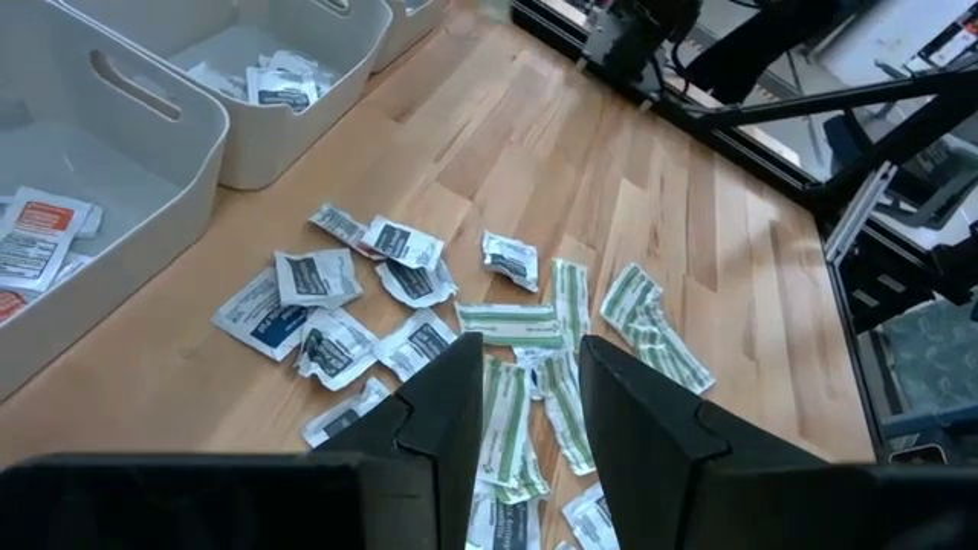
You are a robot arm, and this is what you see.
Prompt: If x runs from the photo's left edge rightward, is the green-white strip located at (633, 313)'s x minus the white sachet located at (317, 275)'s x positive?
Response: yes

Prompt: Does a push to the left in the image carry the white sachet located at (317, 275) away from or toward the green-white strip?
Response: away from

